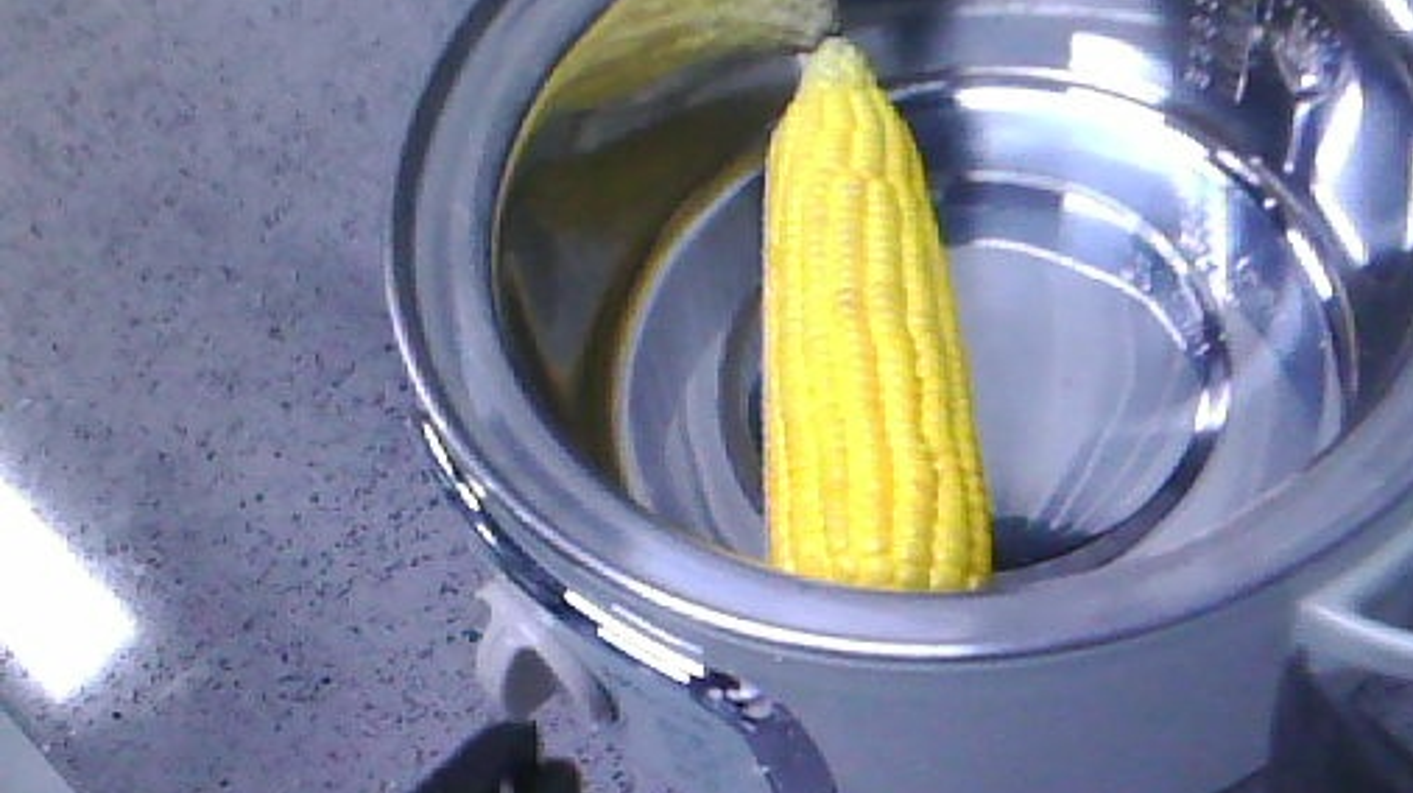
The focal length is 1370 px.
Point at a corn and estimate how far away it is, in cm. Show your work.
Pixel: (872, 450)
Edges: (766, 315), (956, 315)
Size in pixels = 956 - 766 = 190 px
Physical size ≈ 4.5 cm
Distance = focal length × physical size / size in pixels = 1370 × 4.5 / 190 = 32.4 cm
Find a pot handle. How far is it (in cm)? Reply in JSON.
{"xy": [1336, 632], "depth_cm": 23.8}
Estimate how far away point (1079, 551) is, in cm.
35.4
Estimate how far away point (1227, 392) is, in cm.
35.2
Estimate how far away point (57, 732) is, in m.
0.387
